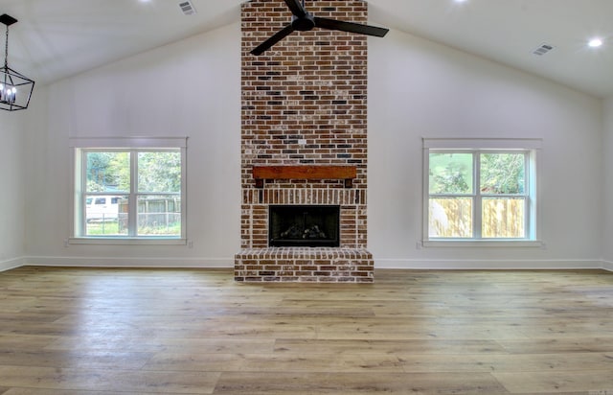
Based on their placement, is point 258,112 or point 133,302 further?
point 258,112

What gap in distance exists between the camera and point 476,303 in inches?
126

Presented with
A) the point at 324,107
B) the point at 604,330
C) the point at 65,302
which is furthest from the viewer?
the point at 324,107

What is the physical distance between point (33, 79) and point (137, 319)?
424 centimetres

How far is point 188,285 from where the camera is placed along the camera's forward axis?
3.83 m

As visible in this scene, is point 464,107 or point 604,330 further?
point 464,107

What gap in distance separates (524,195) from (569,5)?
8.67 ft

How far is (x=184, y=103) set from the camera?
4.79 m

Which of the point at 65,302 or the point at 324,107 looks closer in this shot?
the point at 65,302

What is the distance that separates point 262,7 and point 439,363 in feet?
15.7

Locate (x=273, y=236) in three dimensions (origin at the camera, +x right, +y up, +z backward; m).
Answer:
(-0.49, -0.57, -4.53)

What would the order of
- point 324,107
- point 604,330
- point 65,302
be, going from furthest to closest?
point 324,107 → point 65,302 → point 604,330

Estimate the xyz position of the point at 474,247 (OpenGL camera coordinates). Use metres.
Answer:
(2.61, -0.78, -4.78)

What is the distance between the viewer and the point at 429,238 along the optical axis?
4.79 meters

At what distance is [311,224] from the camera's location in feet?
15.0

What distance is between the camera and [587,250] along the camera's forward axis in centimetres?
477

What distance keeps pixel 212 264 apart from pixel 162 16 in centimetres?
353

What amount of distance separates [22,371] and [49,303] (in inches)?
57.4

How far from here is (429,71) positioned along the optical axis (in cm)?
477

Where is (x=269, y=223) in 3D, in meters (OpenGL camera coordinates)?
(-0.54, -0.38, -4.48)

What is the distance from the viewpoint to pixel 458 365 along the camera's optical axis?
6.68ft

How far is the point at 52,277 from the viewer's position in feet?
13.5

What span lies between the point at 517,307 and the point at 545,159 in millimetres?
2829
